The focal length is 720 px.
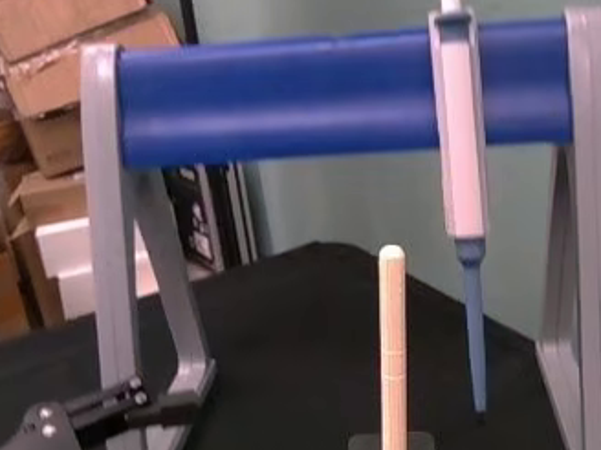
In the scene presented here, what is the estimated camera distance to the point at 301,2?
1.289 meters

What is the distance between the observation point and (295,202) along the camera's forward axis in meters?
1.556

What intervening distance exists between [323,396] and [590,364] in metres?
0.215

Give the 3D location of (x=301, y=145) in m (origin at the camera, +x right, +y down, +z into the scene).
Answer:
(0.001, -0.046, 0.414)

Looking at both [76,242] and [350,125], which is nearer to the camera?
[350,125]

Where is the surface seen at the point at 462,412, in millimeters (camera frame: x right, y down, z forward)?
(115, 132, 509)

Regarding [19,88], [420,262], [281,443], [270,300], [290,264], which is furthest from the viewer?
[19,88]

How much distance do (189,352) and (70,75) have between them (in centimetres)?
121.0

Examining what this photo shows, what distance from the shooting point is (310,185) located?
1470mm

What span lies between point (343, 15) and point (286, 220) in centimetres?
56.2

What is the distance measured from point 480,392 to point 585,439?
70mm

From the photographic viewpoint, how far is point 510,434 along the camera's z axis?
0.481m

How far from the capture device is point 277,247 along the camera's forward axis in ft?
5.599

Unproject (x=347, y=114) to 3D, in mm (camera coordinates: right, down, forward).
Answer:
(27, -63, 406)

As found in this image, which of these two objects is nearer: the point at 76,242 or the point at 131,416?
the point at 131,416

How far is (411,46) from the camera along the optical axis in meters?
0.395

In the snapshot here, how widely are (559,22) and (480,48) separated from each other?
0.046 m

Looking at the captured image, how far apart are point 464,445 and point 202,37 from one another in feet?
4.738

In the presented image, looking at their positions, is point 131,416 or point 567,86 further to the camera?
point 567,86

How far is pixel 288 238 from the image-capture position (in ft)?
5.379

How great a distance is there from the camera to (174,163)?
0.428 meters

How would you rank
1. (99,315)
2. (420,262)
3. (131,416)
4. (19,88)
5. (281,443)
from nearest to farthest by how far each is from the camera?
1. (131,416)
2. (99,315)
3. (281,443)
4. (420,262)
5. (19,88)

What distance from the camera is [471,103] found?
0.367m
